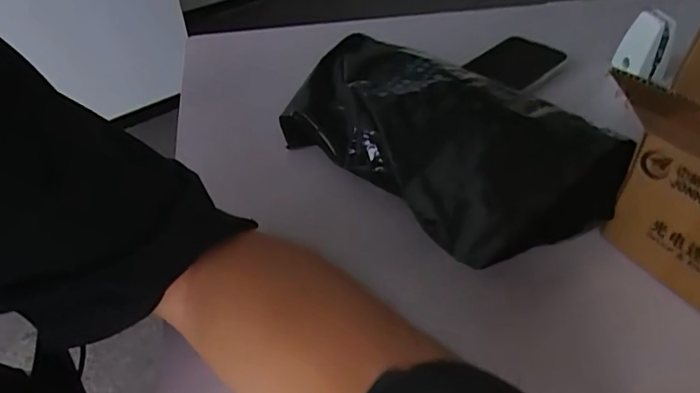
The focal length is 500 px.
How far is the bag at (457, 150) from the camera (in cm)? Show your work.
Edges: (304, 81), (608, 220)
Physical span ≈ 24.6 cm
Apparent span = √((608 - 304)² + (220 - 81)²) = 334 px
Depth = focal length × physical span / apparent span = 500 × 24.6 / 334 = 36.8 cm
